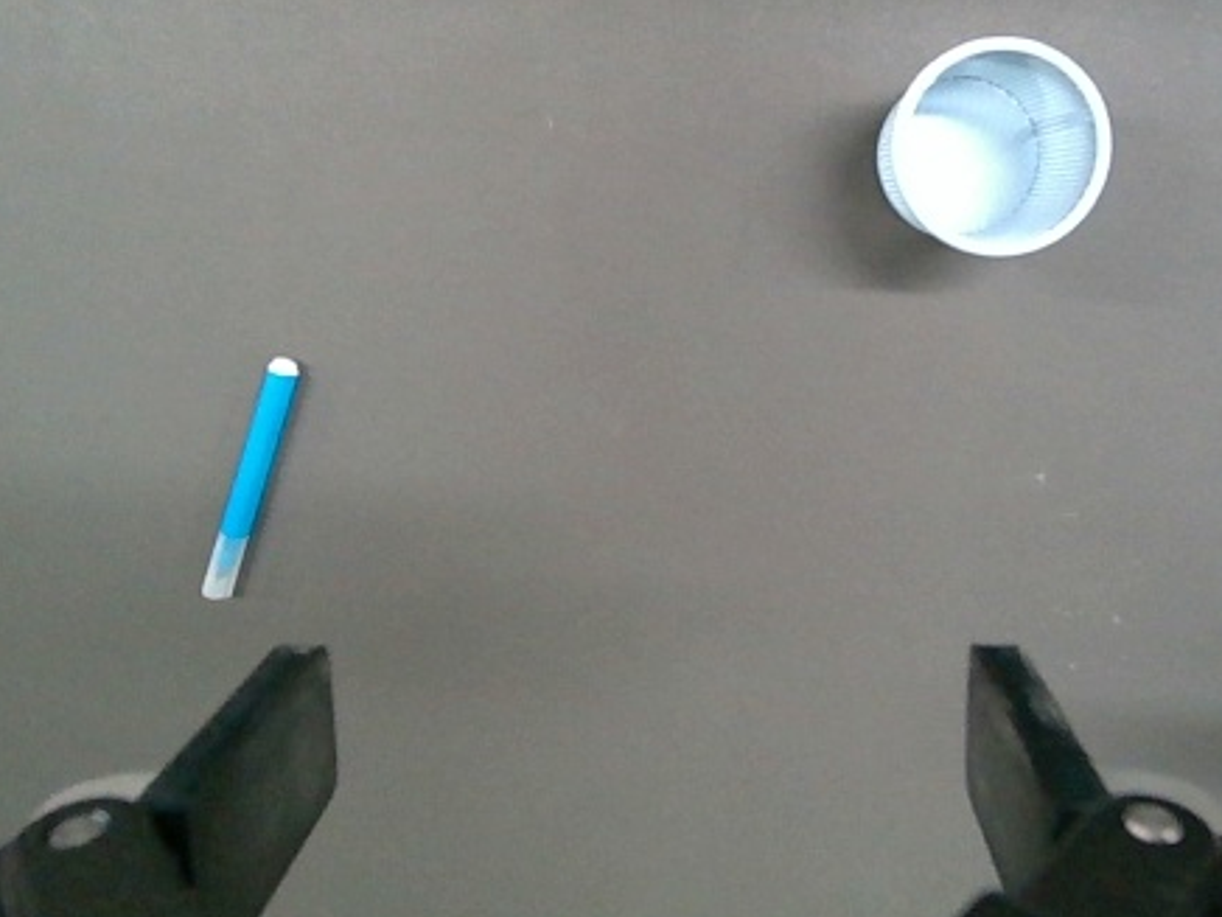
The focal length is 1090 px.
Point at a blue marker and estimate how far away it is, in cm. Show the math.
Pixel: (284, 374)
Endpoints: (215, 597), (287, 358)
Apparent size = √((287 - 215)² + (597 - 358)²) = 250 px
Real size ≈ 13.6 cm
Distance from the camera = focal length × real size / apparent size = 1090 × 13.6 / 250 = 59.3 cm
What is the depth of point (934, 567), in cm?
56.0
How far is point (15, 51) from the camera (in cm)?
55.1
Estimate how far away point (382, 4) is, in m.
0.54
